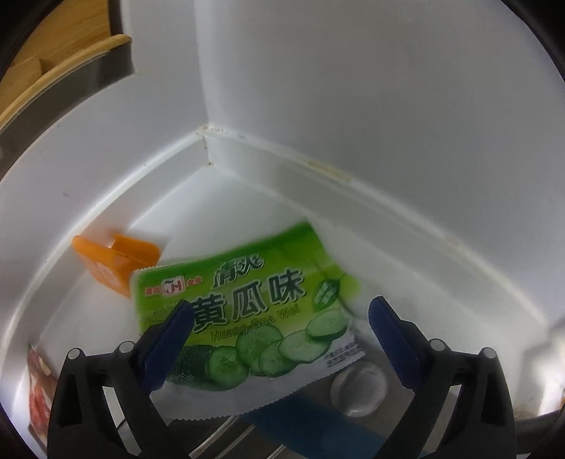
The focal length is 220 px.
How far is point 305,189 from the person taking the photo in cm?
17.2

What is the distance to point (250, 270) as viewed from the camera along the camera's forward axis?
0.143 m

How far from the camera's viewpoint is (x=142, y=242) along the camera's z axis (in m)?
0.163

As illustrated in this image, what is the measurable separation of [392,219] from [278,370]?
12.6cm

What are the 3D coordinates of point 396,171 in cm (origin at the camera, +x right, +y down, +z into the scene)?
(7.6, -4.5, 12.5)

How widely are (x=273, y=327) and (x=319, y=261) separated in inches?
2.19

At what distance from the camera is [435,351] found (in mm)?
61

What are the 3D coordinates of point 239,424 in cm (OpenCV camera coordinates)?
(-2.3, 10.2, 8.6)

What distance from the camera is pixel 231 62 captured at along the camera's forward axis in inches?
5.07

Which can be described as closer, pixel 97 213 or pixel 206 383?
pixel 206 383

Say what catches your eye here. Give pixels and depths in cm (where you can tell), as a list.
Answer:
- white desk (219, 198): 19.6 cm
- flat green cucumber snack packet (247, 318): 12.4 cm
- steel sink (406, 376)
- small orange plastic packet (106, 263): 12.3 cm

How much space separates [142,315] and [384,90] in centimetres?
21.0

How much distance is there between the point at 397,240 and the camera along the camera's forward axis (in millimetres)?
147

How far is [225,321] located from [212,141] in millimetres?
177

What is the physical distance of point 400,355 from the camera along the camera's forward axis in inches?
2.68

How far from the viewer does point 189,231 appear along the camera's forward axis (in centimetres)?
17.4

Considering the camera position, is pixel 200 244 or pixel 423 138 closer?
pixel 423 138

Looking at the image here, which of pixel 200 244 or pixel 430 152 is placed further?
pixel 200 244
